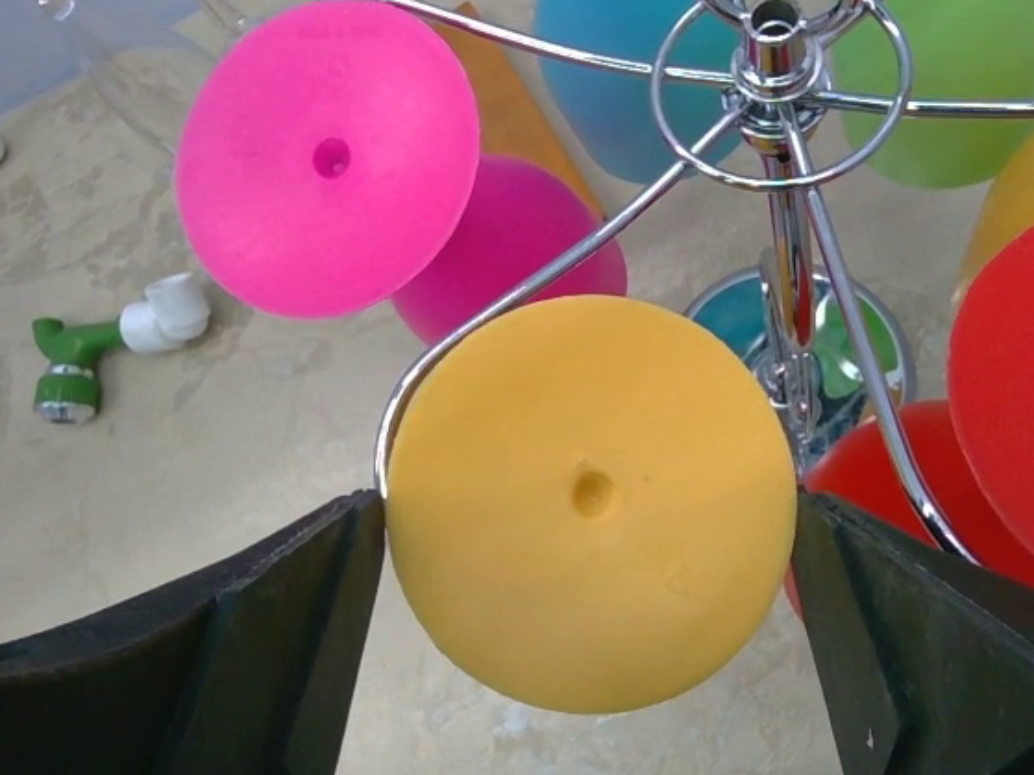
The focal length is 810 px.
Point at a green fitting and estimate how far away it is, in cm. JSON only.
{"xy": [67, 396], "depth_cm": 56.0}
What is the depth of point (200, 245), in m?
0.184
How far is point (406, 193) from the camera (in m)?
0.177
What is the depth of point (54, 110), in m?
0.686
